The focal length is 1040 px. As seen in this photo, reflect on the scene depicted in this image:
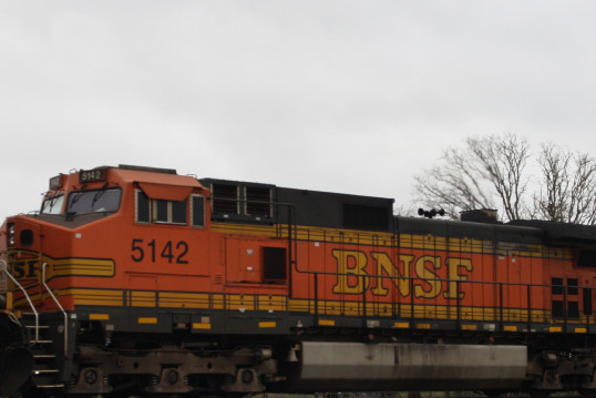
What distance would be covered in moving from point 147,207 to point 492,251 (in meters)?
8.37

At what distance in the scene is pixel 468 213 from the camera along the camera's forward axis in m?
23.2

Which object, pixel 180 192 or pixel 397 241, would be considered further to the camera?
pixel 397 241

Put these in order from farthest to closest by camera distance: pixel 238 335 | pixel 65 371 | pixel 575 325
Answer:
pixel 575 325 > pixel 238 335 > pixel 65 371

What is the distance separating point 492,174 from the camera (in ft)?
184

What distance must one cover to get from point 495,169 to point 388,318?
37490 millimetres

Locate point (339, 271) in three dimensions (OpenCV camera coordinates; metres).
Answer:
(0.77, 1.35, 19.67)

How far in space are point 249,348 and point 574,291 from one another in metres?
8.61

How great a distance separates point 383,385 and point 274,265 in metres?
3.46

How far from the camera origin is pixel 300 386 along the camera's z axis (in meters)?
18.6

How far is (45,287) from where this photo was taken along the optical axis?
16124 mm

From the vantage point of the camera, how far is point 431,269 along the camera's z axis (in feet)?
69.2

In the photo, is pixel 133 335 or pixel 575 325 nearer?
pixel 133 335

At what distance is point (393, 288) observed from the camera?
20.4m

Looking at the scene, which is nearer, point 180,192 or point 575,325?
point 180,192

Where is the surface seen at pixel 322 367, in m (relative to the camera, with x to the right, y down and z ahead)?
(0.45, 3.01, 18.67)

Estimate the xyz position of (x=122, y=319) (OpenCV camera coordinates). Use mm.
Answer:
(-2794, 1926, 16392)

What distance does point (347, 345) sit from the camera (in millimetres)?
19167

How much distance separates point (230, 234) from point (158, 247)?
4.93ft

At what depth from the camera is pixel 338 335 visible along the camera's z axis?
64.2 feet

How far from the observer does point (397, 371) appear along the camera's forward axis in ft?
65.3

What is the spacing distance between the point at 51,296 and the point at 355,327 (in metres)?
6.05

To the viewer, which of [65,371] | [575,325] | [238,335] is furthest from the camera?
[575,325]
